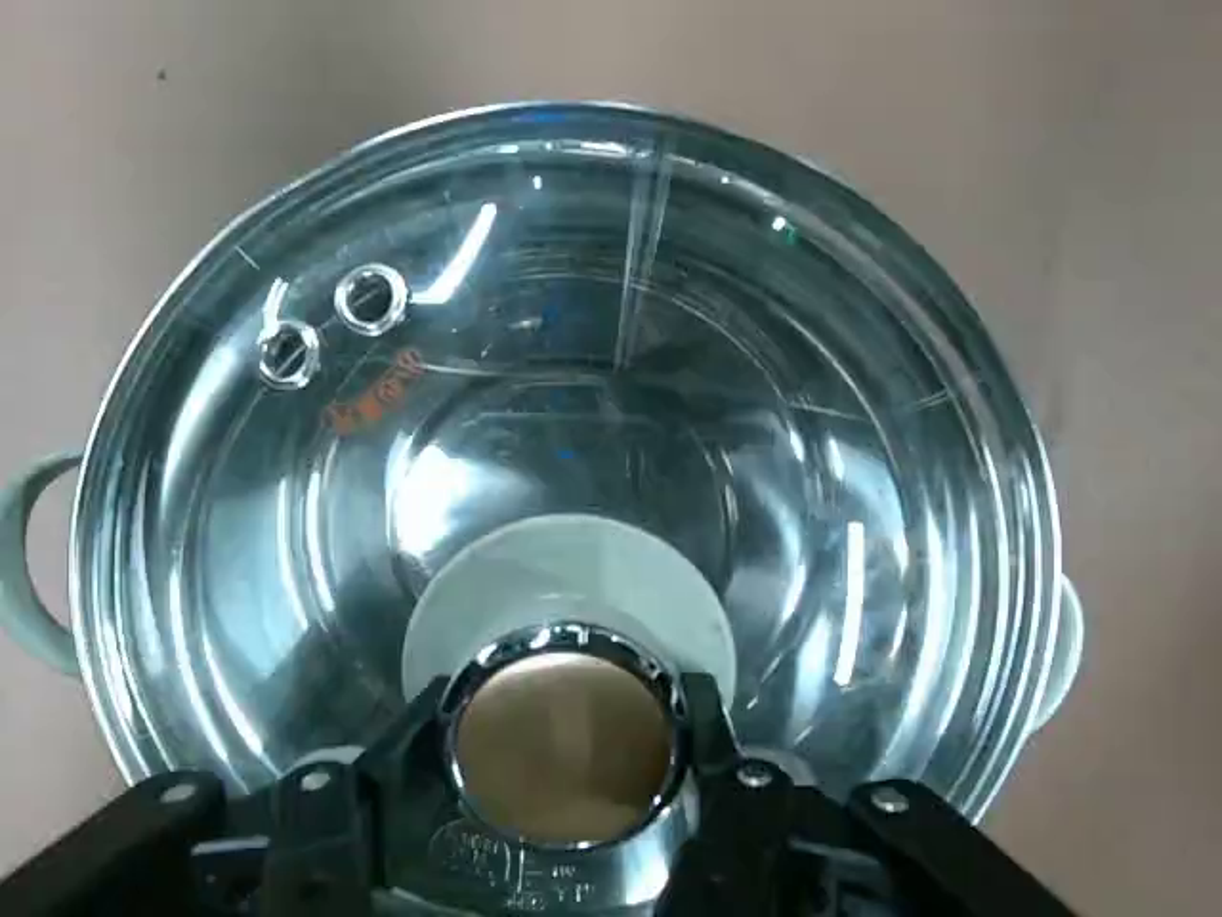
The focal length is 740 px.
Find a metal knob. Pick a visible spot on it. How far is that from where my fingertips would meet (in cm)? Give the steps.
Where the fingertips would meet: at (575, 709), depth ~ 15.6 cm
Metal knob: at (566, 734), depth ~ 13.0 cm
Forward = object depth - fingertip depth = 13.0 - 15.6 = -2.6 cm
Right of the fingertips ~ 0.0 cm
Down from the fingertips ~ -0.4 cm
Straight-line distance = sqrt(forward**2 + right**2 + down**2) = sqrt((-2.6)**2 + 0.0**2 + (-0.4)**2) = 2.6 cm
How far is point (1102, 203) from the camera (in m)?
0.308
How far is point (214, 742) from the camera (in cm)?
20.2
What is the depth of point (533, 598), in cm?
15.2
